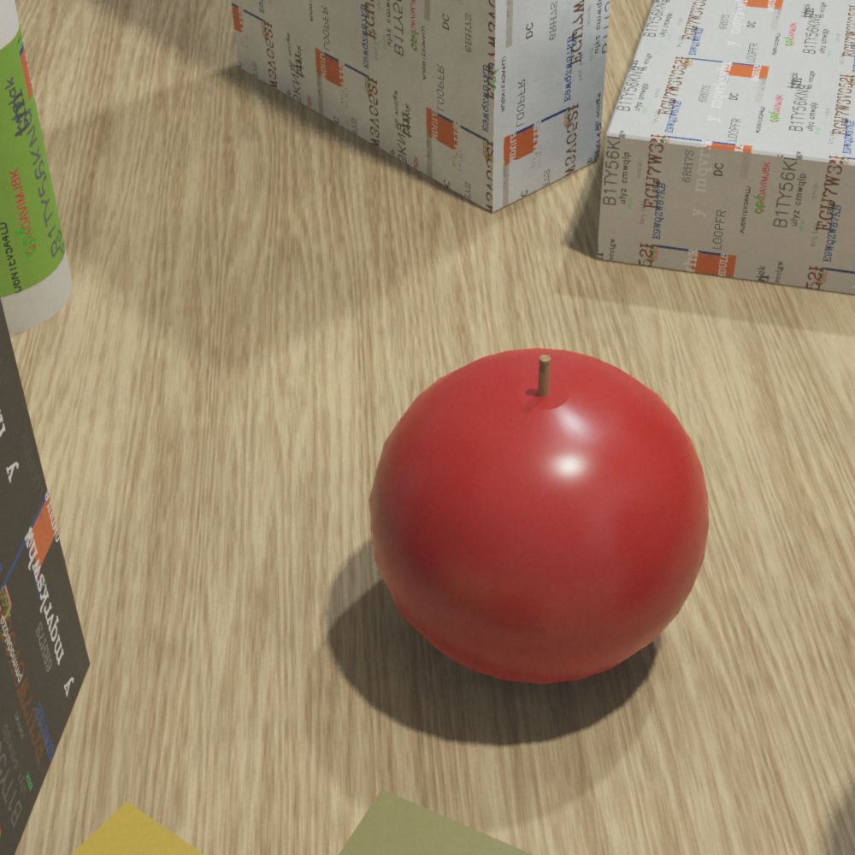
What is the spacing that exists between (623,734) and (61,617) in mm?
138

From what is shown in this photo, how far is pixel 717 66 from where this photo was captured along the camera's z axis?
0.52 m

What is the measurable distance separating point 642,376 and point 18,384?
214mm

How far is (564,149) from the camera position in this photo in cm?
54.9

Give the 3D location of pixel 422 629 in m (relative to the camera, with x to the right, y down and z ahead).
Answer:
(-0.001, 0.048, 0.351)

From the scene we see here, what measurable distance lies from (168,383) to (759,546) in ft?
0.62

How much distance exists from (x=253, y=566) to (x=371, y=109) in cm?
22.8

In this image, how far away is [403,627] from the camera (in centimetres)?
38.8

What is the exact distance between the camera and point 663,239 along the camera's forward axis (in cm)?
50.4

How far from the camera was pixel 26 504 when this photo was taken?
32.8 centimetres

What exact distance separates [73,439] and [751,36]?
0.28m

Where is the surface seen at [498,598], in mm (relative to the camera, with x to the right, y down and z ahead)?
(16, 38, 330)

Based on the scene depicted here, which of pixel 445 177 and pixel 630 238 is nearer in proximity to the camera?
pixel 630 238

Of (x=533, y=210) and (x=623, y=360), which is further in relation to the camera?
(x=533, y=210)

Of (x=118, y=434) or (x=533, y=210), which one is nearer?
(x=118, y=434)

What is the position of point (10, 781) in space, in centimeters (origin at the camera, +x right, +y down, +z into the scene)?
(-9.3, 7.9, 33.1)

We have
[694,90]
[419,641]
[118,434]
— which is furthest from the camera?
[694,90]

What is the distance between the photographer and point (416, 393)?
0.46 metres

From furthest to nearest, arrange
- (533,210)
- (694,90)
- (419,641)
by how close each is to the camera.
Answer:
(533,210), (694,90), (419,641)

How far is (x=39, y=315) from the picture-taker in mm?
491

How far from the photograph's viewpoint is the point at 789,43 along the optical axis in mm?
531

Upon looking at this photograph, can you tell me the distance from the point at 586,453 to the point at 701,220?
19.0cm

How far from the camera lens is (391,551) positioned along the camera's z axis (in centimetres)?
34.6
